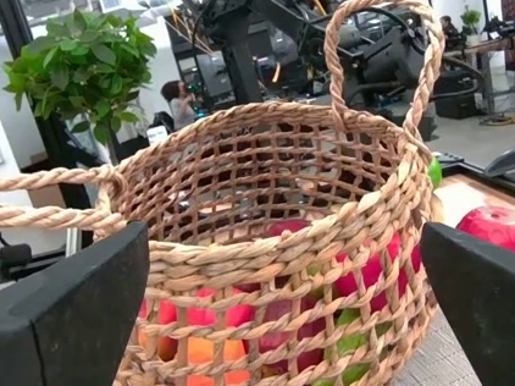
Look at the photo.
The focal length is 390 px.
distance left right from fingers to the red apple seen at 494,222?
Right: 0.232m.

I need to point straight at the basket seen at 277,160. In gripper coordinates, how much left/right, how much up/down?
Right: 0.015m, down: 0.104m.

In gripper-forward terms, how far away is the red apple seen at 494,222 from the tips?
Approximately 0.258m.

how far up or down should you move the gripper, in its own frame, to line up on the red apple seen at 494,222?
Down: 0.135m.

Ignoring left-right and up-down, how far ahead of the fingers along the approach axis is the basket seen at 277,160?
Approximately 0.360m.

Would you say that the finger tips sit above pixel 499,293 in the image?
Yes.

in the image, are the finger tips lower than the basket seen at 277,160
Yes.

